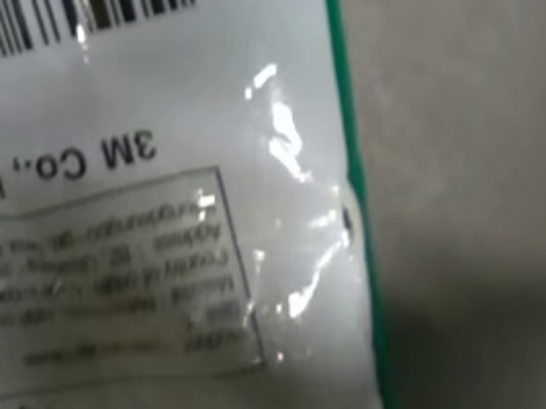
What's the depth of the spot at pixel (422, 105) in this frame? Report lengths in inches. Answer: Approx. 3.6 inches
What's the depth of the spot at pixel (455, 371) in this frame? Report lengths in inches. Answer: Approx. 4.1 inches
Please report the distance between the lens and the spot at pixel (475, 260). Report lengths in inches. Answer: Approx. 3.9 inches
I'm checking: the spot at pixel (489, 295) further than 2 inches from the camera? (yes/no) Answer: Yes
